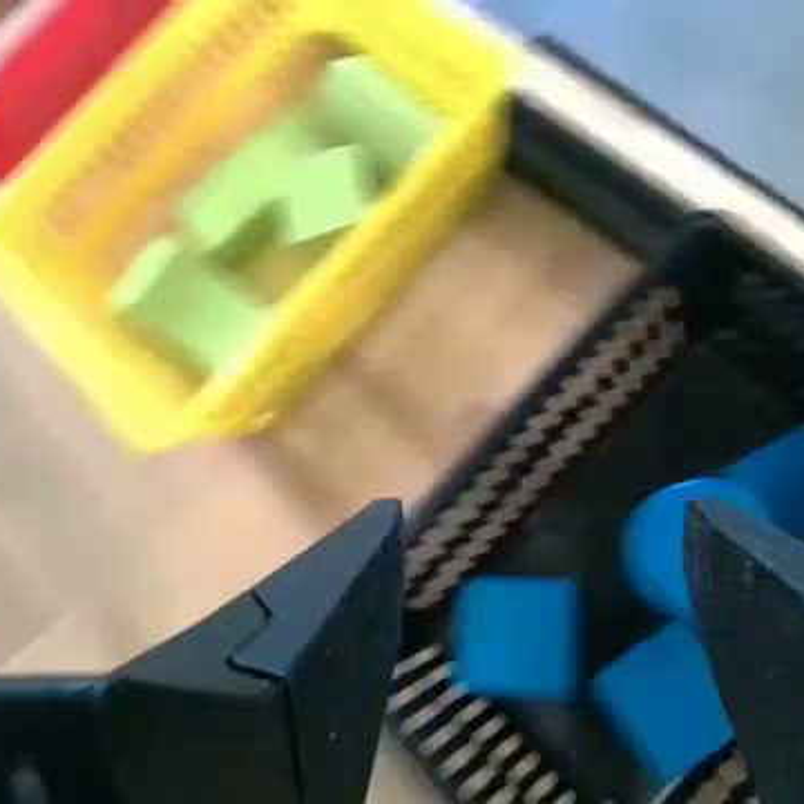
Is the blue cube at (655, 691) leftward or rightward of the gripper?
right
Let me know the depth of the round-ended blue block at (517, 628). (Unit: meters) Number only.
0.194
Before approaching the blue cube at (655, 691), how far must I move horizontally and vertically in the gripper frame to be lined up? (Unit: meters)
0.034 to the right / 0.076 down
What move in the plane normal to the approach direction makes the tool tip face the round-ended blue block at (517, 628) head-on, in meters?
0.001 to the left / 0.068 down
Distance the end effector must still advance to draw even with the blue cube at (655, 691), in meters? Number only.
0.050
